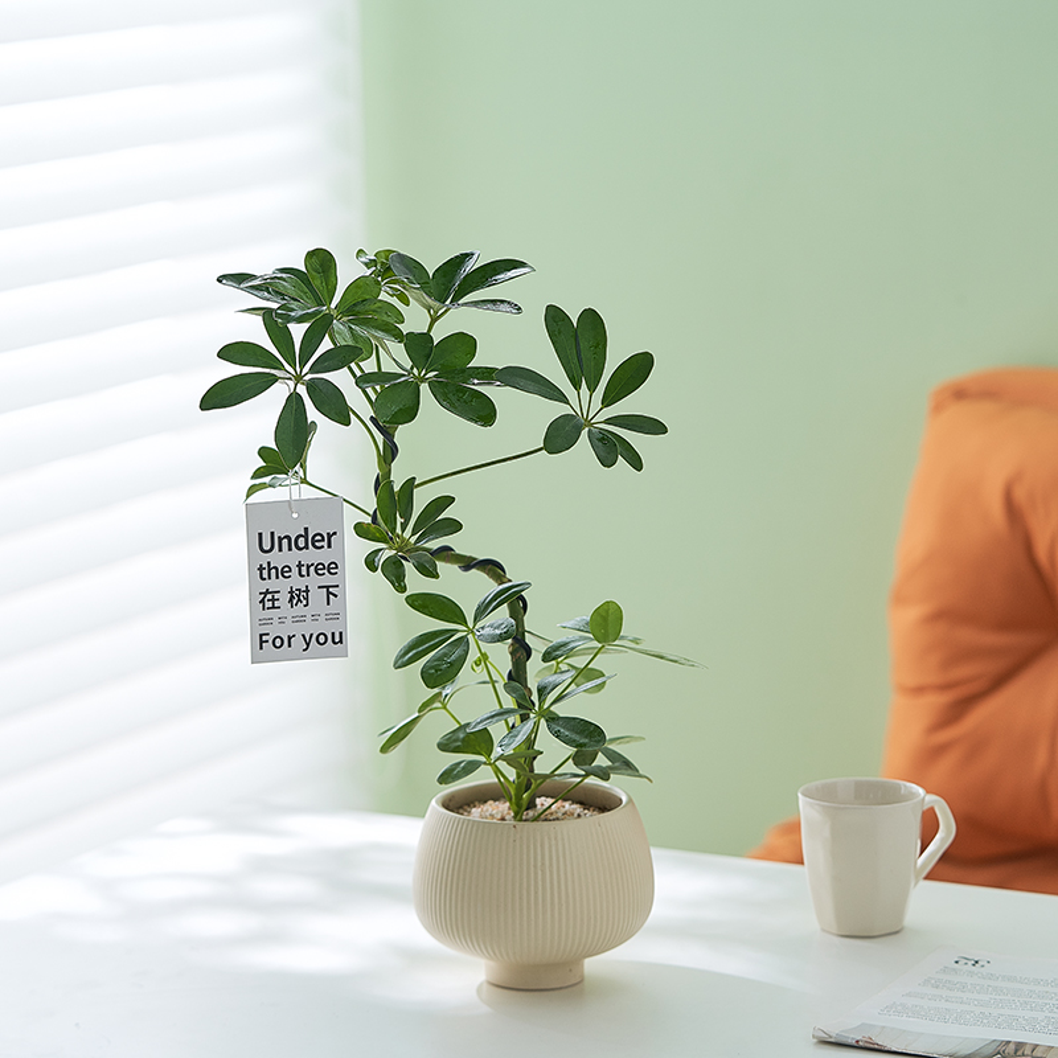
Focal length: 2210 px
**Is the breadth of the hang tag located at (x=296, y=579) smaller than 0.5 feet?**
Yes.

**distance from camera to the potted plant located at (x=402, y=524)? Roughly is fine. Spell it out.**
Five feet.

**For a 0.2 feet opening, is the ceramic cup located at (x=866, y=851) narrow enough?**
No.

